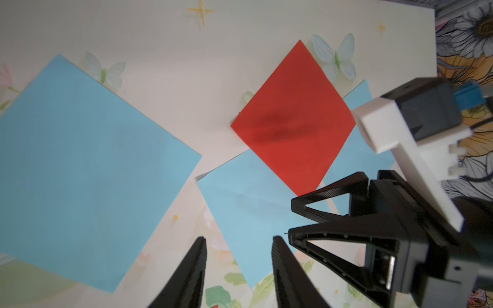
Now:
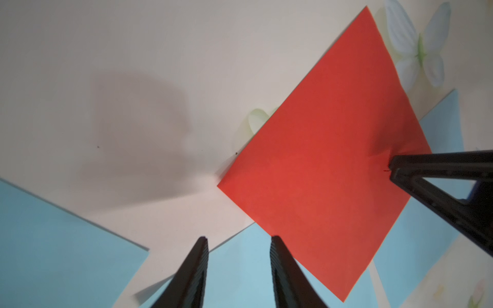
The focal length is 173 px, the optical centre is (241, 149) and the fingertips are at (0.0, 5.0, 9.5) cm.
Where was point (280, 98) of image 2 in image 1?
[258, 85]
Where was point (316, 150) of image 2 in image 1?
[281, 113]
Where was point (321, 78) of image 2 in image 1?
[279, 76]
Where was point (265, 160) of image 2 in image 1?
[254, 117]
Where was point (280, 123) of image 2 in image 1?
[260, 98]
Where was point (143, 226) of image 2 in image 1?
[198, 144]
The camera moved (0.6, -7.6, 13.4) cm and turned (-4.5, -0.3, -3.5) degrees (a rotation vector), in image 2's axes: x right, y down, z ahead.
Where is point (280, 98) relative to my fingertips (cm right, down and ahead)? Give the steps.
Match in image 1: (258, 85)
Lens distortion: small, but non-square pixels can throw off triangulation
Depth ≈ 13.5 cm
Right of the camera ≈ 3.1 cm
Down from the camera ≈ -3.7 cm
From the fingertips = (right, down, depth) − fingertips = (3.1, -3.7, 13.5) − (0.0, 5.0, 9.5) = (3.1, -8.7, 4.0) cm
Would closing now pinch that exact spot? no
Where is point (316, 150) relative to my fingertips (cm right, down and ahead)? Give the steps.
Match in image 1: (281, 113)
Lens distortion: small, but non-square pixels can throw off triangulation
Depth ≈ 15.1 cm
Right of the camera = (x − centre x) × depth ÷ focal length = (316 − 241) × 15.1 ÷ 173 = 6.5 cm
Down from the camera = (y − centre y) × depth ÷ focal length = (150 − 149) × 15.1 ÷ 173 = 0.1 cm
From the fingertips = (right, down, depth) − fingertips = (6.5, 0.1, 15.1) − (0.0, 5.0, 9.5) = (6.5, -4.9, 5.6) cm
Would closing now pinch that exact spot? no
